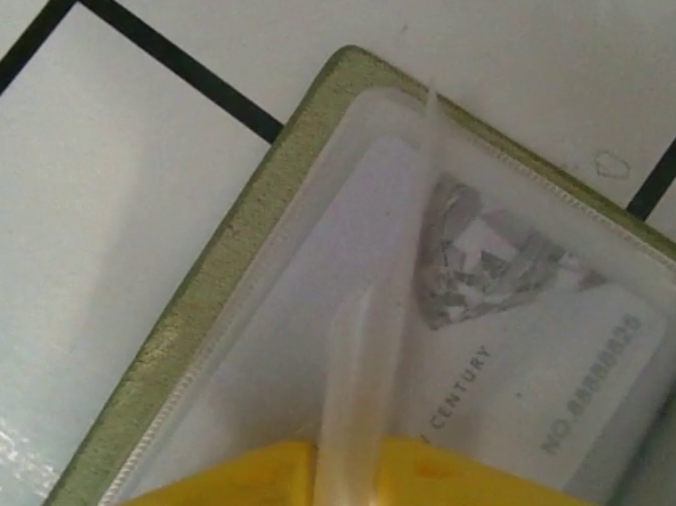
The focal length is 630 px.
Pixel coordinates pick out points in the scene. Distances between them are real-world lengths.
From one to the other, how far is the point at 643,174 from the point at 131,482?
0.325 feet

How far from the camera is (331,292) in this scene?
104 millimetres

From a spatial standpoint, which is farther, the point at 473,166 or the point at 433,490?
the point at 473,166

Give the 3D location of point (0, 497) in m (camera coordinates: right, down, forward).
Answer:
(-0.054, 0.039, 0.100)

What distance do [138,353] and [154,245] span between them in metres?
0.018

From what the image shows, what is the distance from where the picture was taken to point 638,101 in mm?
108

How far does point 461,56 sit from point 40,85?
0.071 m

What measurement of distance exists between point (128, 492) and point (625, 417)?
79mm

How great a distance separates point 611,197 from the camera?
0.352 feet

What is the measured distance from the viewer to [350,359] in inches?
3.87

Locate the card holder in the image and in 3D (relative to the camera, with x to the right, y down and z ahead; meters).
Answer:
[187,332], at (-0.024, 0.013, 0.102)

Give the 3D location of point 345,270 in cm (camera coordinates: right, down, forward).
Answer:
(0.1, 0.3, 10.4)

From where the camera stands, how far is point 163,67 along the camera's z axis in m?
0.105

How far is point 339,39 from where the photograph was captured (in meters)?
0.106

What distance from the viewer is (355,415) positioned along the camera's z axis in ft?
0.313

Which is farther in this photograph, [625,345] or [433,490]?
[625,345]

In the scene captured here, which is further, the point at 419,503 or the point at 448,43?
the point at 448,43

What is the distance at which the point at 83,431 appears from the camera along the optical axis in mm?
101

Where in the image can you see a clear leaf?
(368, 332)
